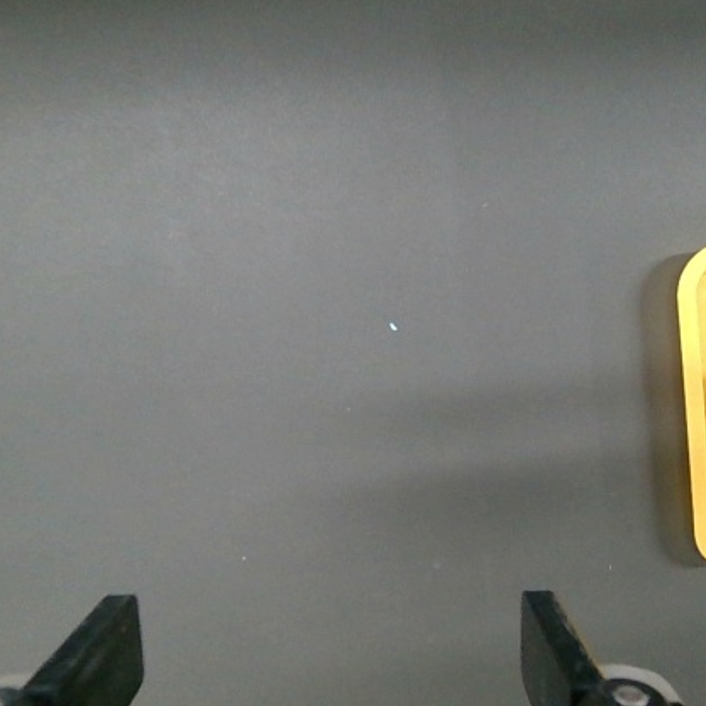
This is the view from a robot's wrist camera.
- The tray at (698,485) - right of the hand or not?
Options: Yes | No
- Yes
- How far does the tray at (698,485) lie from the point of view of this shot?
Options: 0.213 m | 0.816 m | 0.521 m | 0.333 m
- 0.521 m
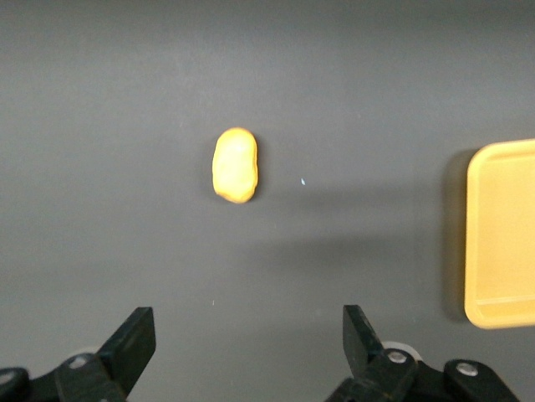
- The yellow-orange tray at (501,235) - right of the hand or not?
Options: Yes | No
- Yes
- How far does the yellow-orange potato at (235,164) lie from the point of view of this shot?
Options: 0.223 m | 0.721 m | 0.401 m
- 0.401 m
